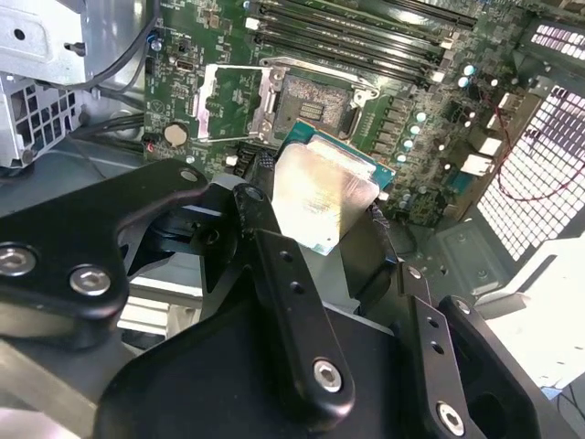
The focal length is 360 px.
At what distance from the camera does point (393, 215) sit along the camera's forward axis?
0.378m

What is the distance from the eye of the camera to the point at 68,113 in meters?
0.314

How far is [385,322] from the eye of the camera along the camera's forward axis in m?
0.102

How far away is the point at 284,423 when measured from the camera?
0.058 meters

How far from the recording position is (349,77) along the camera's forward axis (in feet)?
0.974

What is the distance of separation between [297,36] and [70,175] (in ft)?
0.737

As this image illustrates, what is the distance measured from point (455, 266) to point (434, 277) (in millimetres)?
22

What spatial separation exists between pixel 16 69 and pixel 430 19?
283mm

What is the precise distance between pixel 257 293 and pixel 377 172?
0.266 feet

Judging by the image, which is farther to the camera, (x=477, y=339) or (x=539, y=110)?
(x=539, y=110)

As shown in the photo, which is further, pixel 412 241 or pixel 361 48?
pixel 412 241

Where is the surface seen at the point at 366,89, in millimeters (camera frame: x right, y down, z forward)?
(64, -107, 302)

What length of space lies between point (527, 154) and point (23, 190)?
0.392 meters

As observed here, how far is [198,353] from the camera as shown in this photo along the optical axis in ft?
0.204

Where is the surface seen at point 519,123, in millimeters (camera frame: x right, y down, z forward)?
(184, -76, 289)

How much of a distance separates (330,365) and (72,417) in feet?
0.137

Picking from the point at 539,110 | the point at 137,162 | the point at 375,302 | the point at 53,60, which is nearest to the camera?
the point at 375,302

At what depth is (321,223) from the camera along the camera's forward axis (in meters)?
0.154

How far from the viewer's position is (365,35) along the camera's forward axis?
0.278 meters

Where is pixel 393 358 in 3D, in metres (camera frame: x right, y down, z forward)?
(0.024, 0.032, 0.083)

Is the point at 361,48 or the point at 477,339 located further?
the point at 361,48

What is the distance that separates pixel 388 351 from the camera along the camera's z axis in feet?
0.276

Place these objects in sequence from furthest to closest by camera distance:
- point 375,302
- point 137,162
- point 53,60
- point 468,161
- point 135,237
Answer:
point 137,162
point 468,161
point 53,60
point 375,302
point 135,237
